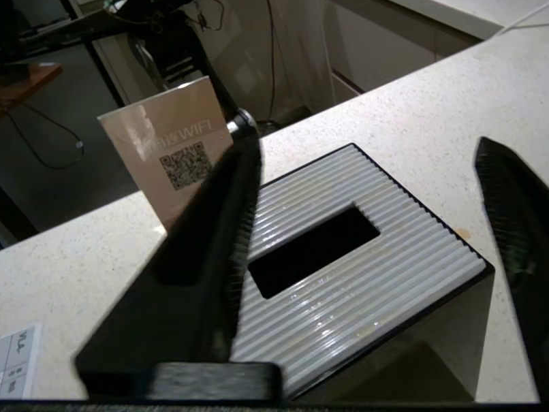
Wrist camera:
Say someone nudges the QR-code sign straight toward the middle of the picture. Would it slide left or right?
right
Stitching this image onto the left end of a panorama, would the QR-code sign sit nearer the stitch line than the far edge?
no
